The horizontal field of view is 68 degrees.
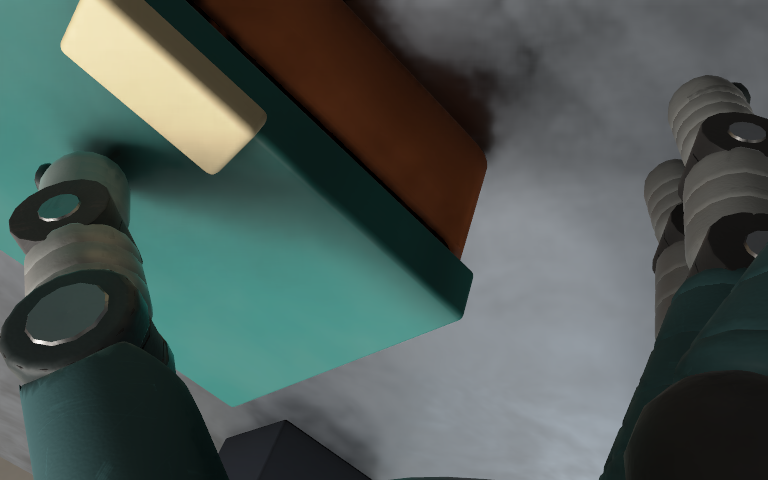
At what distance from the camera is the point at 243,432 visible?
439 millimetres

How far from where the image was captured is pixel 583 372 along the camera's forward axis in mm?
265

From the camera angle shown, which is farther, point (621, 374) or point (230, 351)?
point (621, 374)

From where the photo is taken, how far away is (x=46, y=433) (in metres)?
0.083

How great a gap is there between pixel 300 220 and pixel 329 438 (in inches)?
11.60

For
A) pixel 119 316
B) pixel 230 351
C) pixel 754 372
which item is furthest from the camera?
pixel 230 351

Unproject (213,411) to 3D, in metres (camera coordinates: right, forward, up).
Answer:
(-0.128, 0.428, -0.129)

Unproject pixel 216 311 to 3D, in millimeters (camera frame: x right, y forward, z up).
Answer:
(-55, 186, -23)

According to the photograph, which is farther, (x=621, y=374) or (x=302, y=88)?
(x=621, y=374)

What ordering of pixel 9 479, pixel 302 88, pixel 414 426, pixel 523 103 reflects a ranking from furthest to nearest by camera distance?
pixel 9 479, pixel 414 426, pixel 523 103, pixel 302 88

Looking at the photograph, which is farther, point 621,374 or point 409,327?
point 621,374

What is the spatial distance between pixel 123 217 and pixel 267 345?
73 millimetres

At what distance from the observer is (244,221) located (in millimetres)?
150

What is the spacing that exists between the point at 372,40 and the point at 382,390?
0.712ft

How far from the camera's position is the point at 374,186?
14.7 centimetres

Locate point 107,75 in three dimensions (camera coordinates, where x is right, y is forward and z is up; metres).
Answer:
(-0.057, 0.116, 0.034)

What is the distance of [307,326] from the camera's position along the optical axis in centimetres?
17.6

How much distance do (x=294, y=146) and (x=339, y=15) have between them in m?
0.055

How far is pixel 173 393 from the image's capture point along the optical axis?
9.0 centimetres

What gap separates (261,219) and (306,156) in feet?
0.076

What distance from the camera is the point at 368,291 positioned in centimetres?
15.4

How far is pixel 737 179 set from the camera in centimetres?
10.0

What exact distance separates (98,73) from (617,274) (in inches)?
7.31
